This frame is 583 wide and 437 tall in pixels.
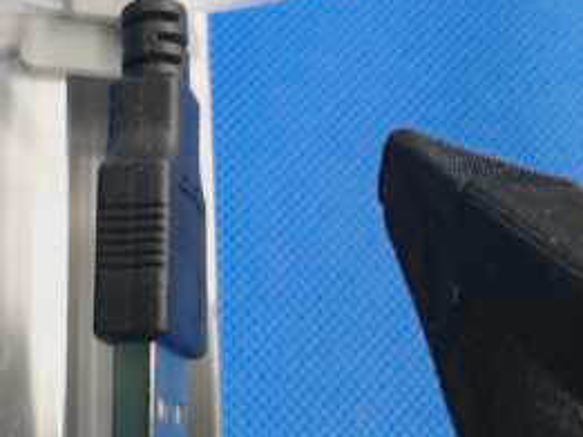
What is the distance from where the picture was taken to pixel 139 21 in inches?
6.25

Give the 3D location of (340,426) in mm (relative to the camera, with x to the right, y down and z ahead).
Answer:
(6, 28, 197)

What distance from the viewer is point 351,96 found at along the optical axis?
0.717 ft

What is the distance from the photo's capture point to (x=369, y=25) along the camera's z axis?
0.225 metres

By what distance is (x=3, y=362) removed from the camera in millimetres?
159

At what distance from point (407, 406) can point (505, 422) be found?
74 mm

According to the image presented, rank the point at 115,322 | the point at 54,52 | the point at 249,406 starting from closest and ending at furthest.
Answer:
1. the point at 115,322
2. the point at 54,52
3. the point at 249,406

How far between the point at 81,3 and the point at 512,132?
8.0cm

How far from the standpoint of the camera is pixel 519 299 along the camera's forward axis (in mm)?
116

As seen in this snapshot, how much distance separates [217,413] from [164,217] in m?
0.035

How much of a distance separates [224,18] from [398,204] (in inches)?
2.98

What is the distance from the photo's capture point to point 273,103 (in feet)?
0.704

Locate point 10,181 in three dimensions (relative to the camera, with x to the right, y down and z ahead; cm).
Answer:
(-3.4, -0.4, 16.9)

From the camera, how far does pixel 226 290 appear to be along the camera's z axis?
0.201 meters

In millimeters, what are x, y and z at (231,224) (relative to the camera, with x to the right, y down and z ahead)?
(-9, 1, 205)

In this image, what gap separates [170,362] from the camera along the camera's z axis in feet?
0.459

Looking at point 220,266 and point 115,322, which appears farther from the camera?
point 220,266

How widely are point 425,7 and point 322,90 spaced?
24mm

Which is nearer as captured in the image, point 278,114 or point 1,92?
point 1,92

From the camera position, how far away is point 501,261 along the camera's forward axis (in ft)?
0.392

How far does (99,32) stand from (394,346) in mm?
63

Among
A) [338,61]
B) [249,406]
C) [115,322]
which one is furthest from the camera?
[338,61]

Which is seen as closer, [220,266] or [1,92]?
[1,92]
